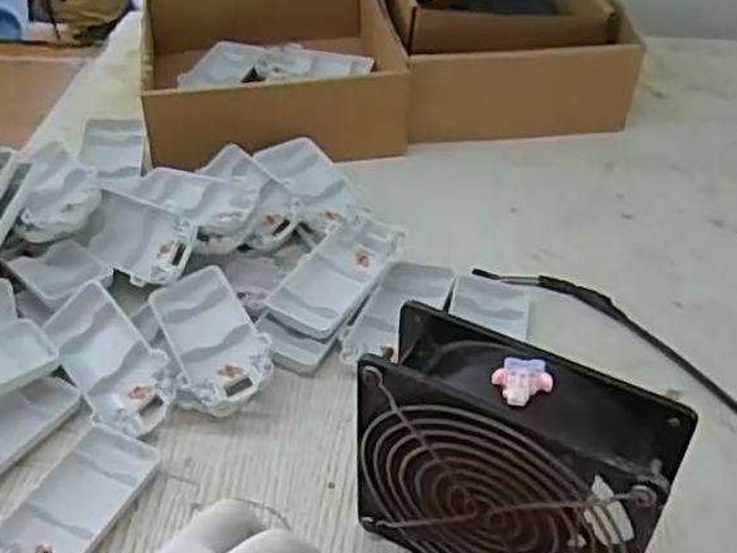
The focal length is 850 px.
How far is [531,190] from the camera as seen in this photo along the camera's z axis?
60.2 centimetres

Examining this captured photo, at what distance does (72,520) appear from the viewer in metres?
0.405

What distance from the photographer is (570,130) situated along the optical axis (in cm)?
65.0

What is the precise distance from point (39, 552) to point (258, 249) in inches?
8.65

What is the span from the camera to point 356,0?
0.742m

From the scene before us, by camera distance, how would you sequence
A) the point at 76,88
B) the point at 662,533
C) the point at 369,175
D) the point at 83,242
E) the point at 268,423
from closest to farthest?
1. the point at 662,533
2. the point at 268,423
3. the point at 83,242
4. the point at 369,175
5. the point at 76,88

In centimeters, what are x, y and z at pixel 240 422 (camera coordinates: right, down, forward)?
(-6.9, 7.8, 45.2)

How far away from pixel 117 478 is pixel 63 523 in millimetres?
33

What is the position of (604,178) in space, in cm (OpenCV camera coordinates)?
(16.5, -6.8, 60.9)

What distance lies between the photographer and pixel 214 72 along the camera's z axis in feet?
2.278

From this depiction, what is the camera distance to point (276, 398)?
465mm

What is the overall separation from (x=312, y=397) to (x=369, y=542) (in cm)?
9.5

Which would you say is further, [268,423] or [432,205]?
[432,205]

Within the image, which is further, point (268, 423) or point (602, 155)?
point (602, 155)

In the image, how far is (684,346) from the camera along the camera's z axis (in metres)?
0.486

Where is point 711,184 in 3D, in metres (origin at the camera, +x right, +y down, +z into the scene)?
(0.236, -0.063, 0.602)

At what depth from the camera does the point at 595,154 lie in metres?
0.628

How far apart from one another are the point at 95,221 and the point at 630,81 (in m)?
0.386

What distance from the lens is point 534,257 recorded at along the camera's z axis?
21.46 inches

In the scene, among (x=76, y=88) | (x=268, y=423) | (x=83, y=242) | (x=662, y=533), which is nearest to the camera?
(x=662, y=533)

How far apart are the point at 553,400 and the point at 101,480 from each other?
9.29 inches

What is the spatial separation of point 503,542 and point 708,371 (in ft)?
0.618

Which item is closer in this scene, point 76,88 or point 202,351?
point 202,351
